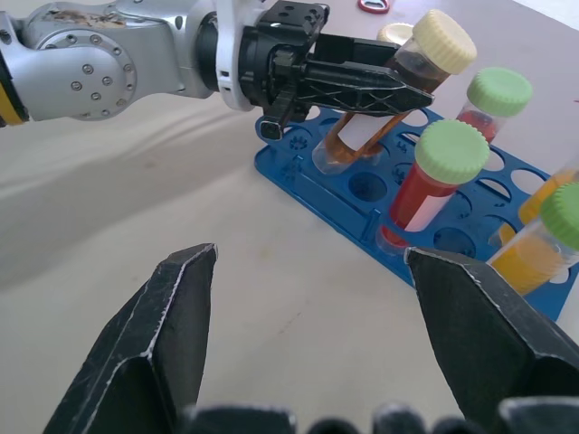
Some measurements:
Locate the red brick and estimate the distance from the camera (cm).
not visible
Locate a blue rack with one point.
(470, 235)
